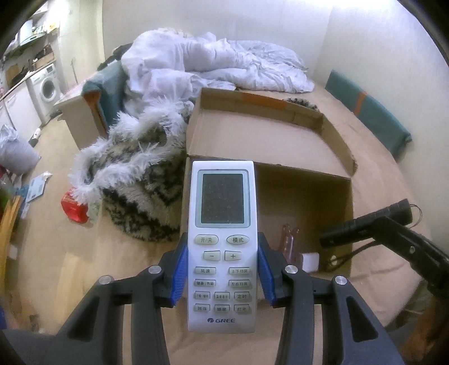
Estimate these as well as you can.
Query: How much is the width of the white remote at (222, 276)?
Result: 4.3 centimeters.
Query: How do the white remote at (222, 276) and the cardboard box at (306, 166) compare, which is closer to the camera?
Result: The white remote.
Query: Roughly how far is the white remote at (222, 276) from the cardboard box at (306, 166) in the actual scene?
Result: 21.5 centimeters.
